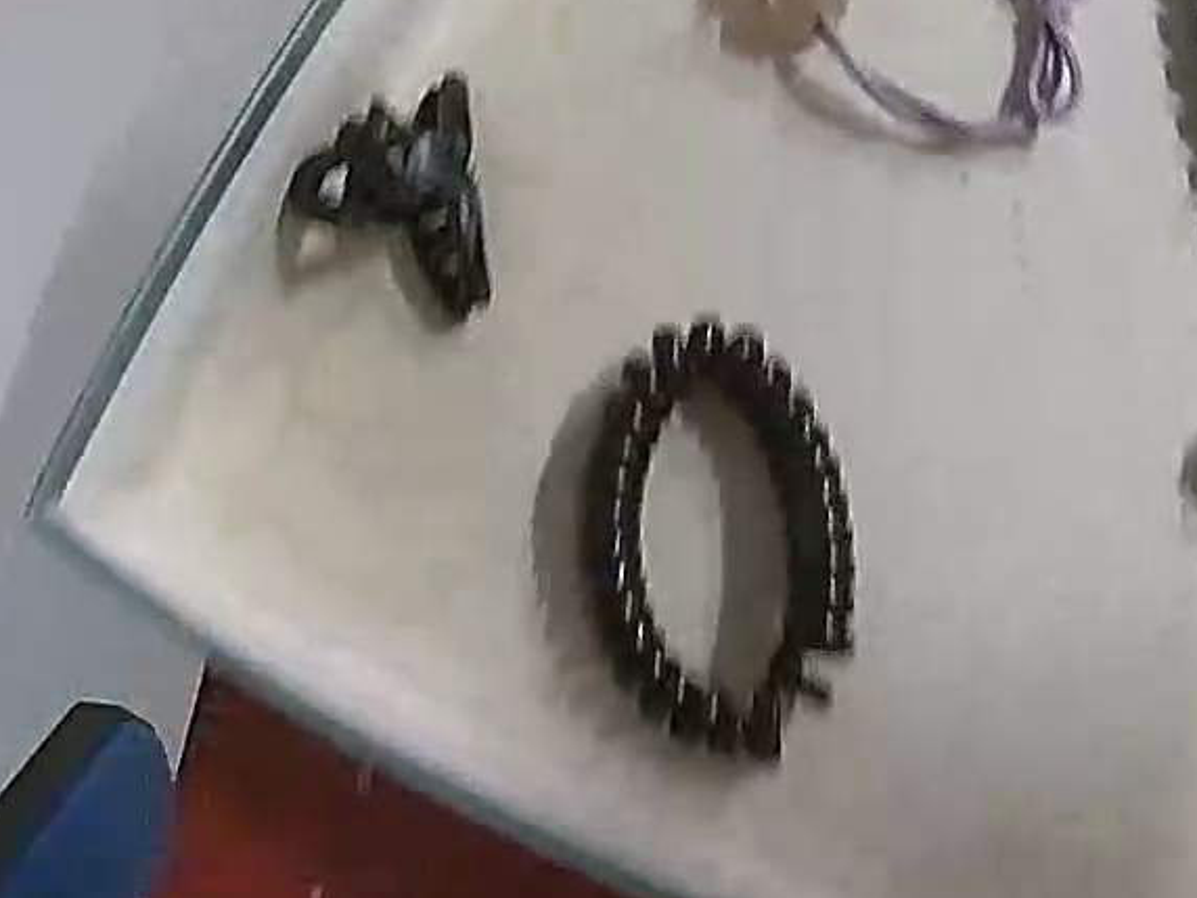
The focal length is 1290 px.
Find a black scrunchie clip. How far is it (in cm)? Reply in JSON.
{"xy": [704, 356], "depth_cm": 19.5}
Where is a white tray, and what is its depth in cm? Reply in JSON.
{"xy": [344, 488], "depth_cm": 19.9}
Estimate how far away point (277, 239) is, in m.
0.20
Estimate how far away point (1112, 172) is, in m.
0.21
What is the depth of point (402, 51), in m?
0.21
